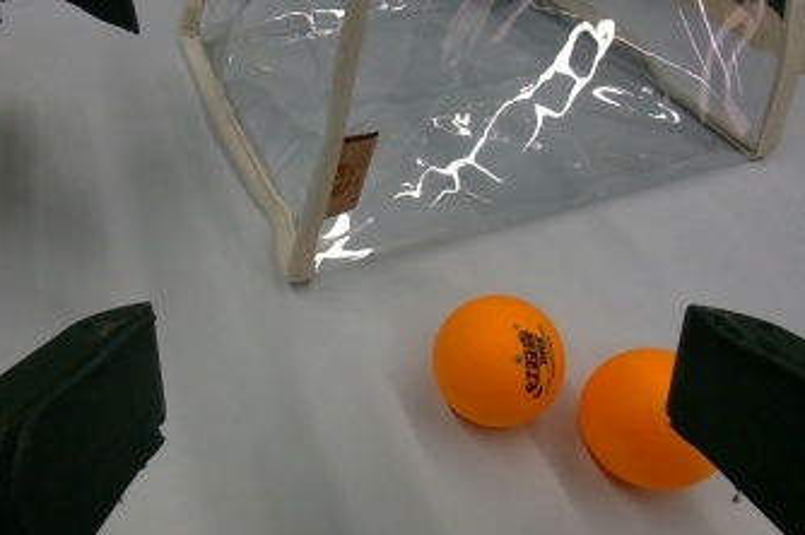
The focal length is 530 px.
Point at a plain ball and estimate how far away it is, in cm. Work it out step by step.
Pixel: (635, 418)
Edge pixels: (614, 357), (661, 489)
Apparent size = sqrt((661 - 614)^2 + (489 - 357)^2) = 140 px
Actual size: about 3.8 cm
Depth = focal length * actual size / apparent size = 530 * 3.8 / 140 = 14.4 cm
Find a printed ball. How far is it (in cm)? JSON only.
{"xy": [500, 360], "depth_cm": 14.6}
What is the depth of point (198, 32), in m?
0.306
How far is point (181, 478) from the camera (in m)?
0.155
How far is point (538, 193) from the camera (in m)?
0.240
